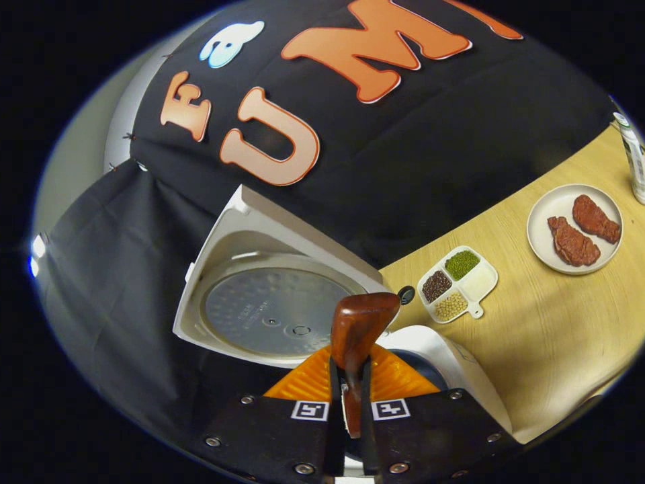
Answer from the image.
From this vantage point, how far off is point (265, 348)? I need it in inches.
About 9.5 in.
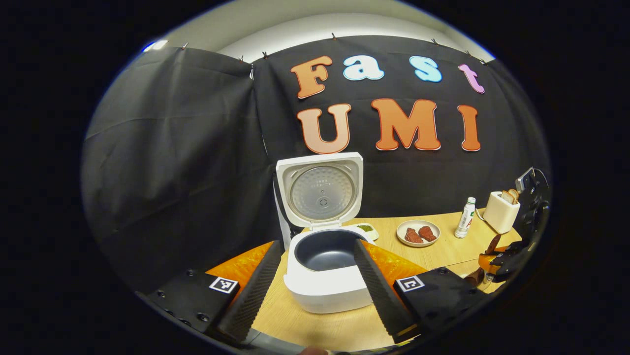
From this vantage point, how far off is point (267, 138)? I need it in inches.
About 42.2 in.
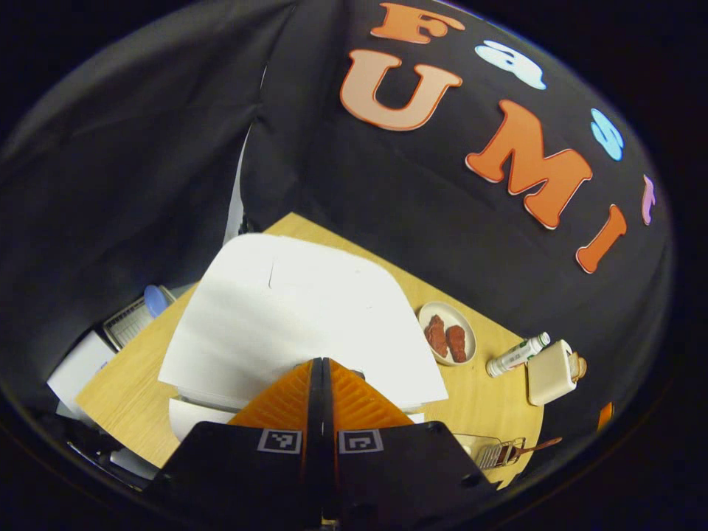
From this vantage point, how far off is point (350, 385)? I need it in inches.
About 4.6 in.
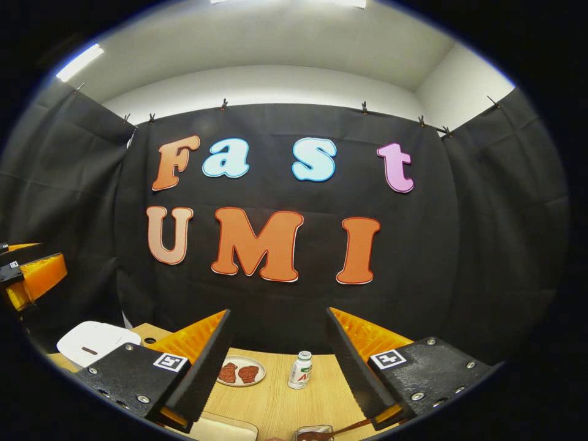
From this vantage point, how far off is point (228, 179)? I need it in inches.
About 30.5 in.
